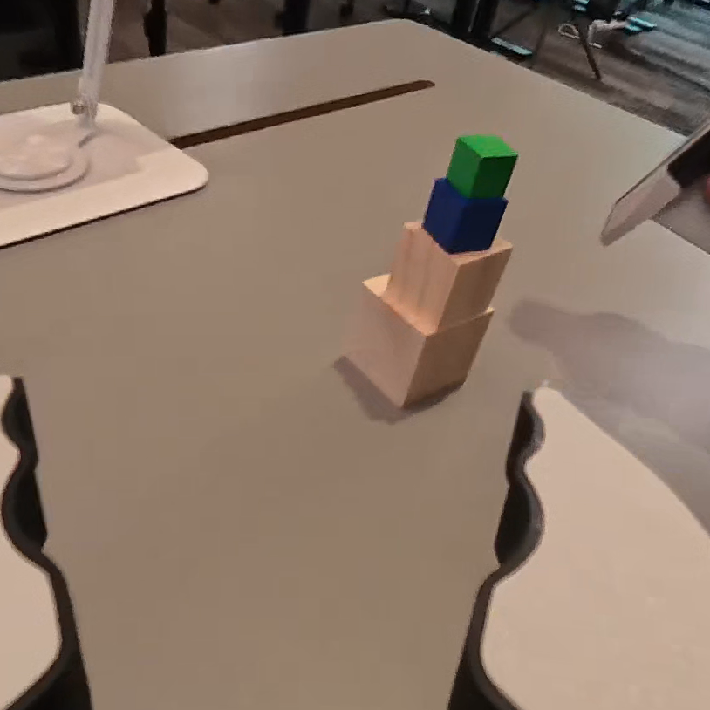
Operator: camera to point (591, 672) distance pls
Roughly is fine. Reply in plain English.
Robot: It's roughly 7 cm from the lens.
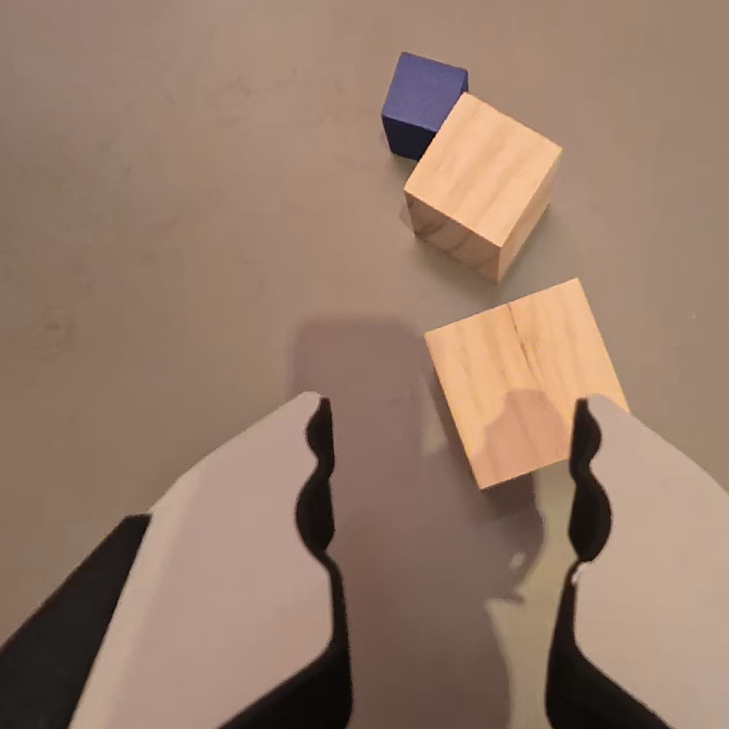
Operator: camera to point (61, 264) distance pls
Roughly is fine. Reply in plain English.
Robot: It's roughly 28 cm from the lens.
